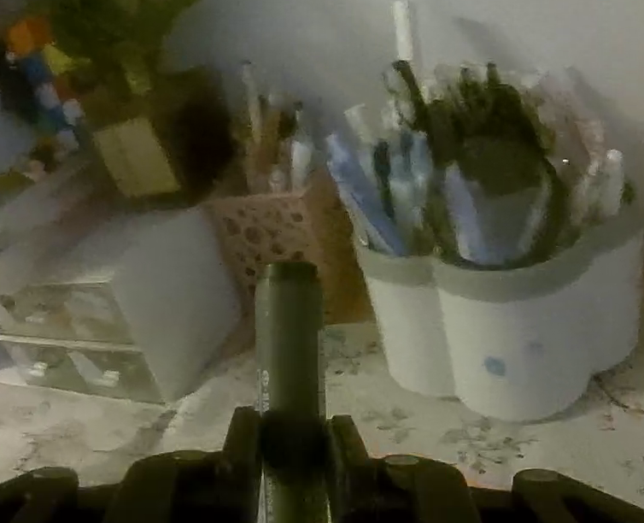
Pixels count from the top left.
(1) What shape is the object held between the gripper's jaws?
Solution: A long, narrow cylinder
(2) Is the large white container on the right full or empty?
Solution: Full
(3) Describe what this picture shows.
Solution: A black gripper holds a dark marker-like object in front of a desk with containers of pens, a small drawer unit and a flower-patterned surface.
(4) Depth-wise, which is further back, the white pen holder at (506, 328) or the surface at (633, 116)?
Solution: the surface at (633, 116)
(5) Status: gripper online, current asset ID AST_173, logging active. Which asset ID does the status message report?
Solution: The status message reports asset ID AST_173.
